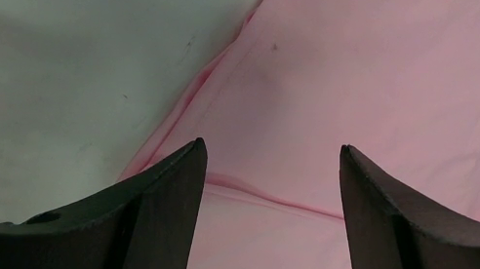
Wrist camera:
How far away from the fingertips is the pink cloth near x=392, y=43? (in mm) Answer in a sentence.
Distance from the claw tips to the pink cloth is estimated at 124 mm.
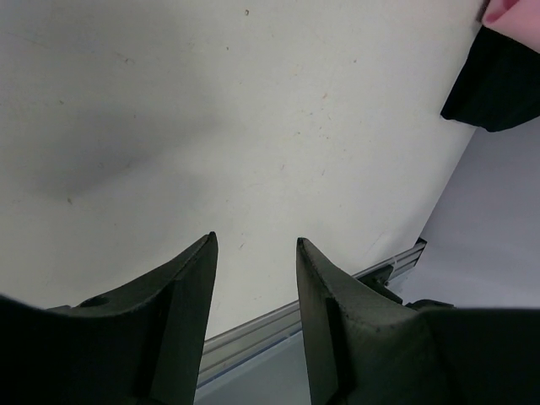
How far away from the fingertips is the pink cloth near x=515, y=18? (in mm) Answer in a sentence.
Distance from the claw tips to the pink cloth is estimated at 441 mm.
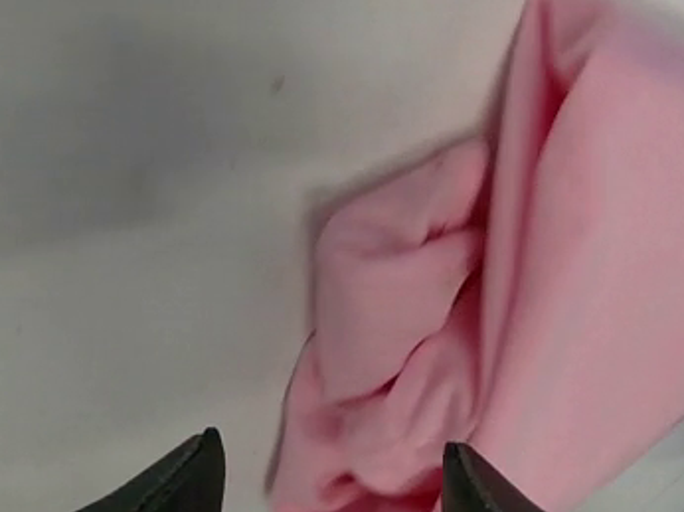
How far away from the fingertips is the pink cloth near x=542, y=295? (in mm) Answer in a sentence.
Distance from the claw tips to the pink cloth is estimated at 113 mm.
